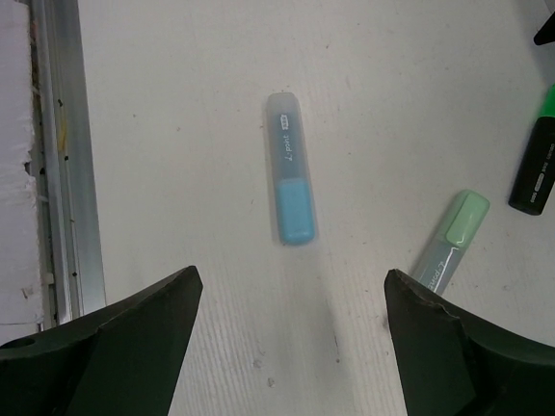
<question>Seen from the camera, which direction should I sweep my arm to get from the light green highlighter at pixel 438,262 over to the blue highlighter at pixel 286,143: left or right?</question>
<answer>left</answer>
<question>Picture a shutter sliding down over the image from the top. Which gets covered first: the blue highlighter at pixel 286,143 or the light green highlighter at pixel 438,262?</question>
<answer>the blue highlighter</answer>
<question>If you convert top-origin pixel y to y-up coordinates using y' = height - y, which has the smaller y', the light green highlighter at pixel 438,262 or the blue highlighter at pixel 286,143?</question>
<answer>the light green highlighter</answer>
